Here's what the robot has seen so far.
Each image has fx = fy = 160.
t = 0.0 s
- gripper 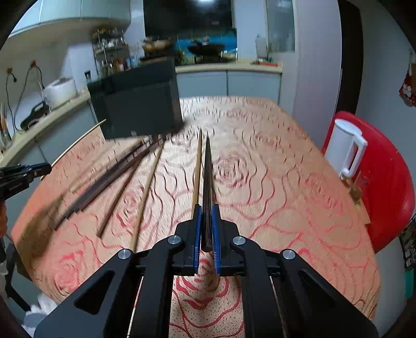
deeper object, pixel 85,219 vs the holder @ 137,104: the holder @ 137,104
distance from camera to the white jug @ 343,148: 44.0cm
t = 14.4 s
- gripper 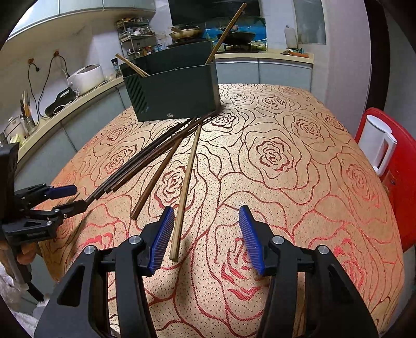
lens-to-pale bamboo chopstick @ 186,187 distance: 19.0cm
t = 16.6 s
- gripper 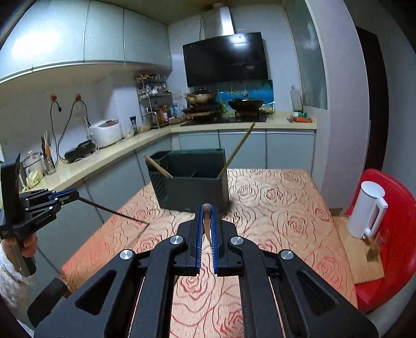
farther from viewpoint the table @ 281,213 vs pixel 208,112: pixel 208,112
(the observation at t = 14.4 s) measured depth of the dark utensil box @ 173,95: 31.0cm
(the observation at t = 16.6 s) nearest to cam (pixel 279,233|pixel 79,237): pixel 279,233
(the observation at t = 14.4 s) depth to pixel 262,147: 23.1cm
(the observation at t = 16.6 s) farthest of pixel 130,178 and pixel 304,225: pixel 130,178
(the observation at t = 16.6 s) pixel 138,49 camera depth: 109.2cm
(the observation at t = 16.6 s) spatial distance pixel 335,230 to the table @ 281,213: 16.2cm
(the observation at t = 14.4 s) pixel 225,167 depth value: 21.1cm
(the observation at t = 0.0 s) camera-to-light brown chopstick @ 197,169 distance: 24.4cm
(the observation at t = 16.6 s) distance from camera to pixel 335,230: 27.5cm
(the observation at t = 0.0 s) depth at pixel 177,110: 34.5cm
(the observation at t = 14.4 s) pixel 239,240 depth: 13.6cm
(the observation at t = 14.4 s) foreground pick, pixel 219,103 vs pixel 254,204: pixel 254,204
